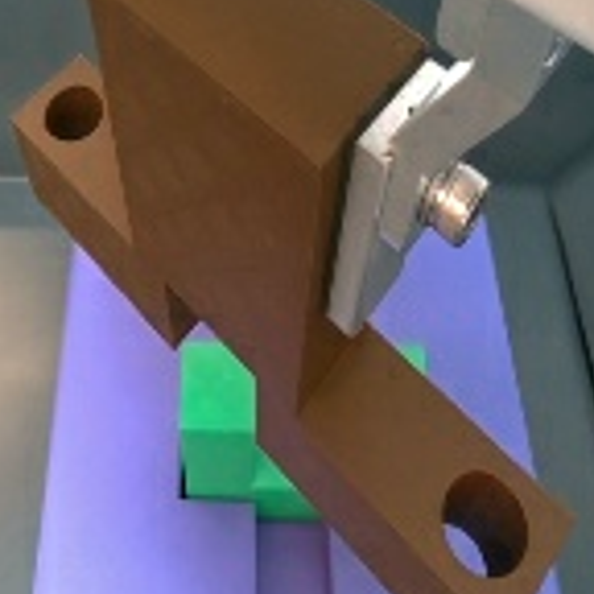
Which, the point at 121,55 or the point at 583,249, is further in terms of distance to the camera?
the point at 583,249

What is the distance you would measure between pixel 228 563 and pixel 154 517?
0.123 feet

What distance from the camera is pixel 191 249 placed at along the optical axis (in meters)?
0.159

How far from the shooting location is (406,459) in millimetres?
169

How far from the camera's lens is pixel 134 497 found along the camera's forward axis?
11.46 inches

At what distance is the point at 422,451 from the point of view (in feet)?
0.558

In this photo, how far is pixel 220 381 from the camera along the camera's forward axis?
26.1 cm

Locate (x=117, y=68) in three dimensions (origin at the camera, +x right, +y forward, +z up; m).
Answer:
(-0.040, 0.139, 0.038)

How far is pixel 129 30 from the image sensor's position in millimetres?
127

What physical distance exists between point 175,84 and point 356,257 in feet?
0.144

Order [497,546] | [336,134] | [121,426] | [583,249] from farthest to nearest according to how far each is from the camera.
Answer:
1. [583,249]
2. [121,426]
3. [497,546]
4. [336,134]

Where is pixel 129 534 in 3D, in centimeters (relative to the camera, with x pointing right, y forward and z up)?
(-7.6, 28.4, -8.1)

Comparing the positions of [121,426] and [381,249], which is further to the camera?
[121,426]

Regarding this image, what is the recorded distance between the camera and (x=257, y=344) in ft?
0.526

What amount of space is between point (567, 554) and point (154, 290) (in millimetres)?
269

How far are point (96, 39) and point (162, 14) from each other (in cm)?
2.3

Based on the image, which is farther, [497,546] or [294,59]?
[497,546]

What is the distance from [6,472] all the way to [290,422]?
239mm

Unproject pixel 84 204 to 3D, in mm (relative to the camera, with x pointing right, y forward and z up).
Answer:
(-68, 200, 22)

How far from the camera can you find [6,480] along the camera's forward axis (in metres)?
0.339

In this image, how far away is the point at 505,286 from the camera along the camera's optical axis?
43.0 centimetres

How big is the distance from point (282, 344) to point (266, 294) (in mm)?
12

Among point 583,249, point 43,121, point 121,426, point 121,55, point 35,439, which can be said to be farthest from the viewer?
point 583,249
